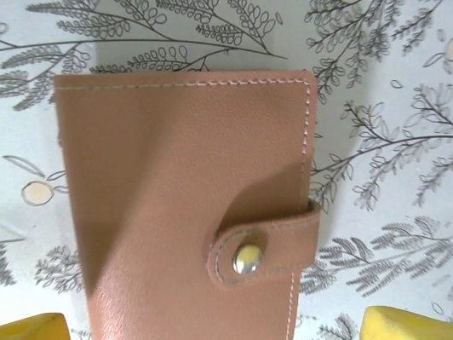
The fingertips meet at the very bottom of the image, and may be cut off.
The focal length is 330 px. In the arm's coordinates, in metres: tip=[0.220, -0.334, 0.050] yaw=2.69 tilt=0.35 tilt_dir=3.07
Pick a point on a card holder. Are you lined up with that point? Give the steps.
Card holder: at (188, 230)
Where the gripper would land: (201, 302)
Error right in the picture ≈ -0.003 m
Error up in the picture ≈ 0.025 m
Picture right, in the arm's axes = (cos(yaw), sin(yaw)) = (cos(2.69), sin(2.69)) = (-0.900, 0.436)
Picture up, in the arm's axes = (-sin(yaw), cos(yaw)) = (-0.436, -0.900)
Move = error right * picture right + error up * picture up = -0.003 * (-0.900, 0.436) + 0.025 * (-0.436, -0.900) = (-0.008, -0.024) m
Target = tip + move = (0.220, -0.334) + (-0.008, -0.024) = (0.212, -0.358) m
Length of the move = sqrt((-0.008)^2 + (-0.024)^2) = 0.025 m
Lined up (within 0.02 m)? 0.025 >= 0.02, so no
